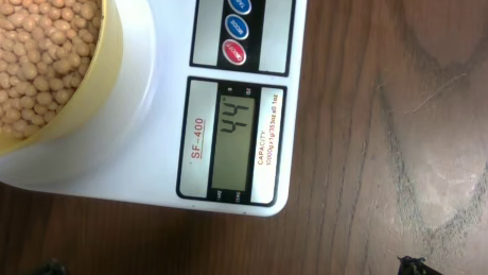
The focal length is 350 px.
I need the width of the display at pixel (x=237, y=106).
0.020 m.
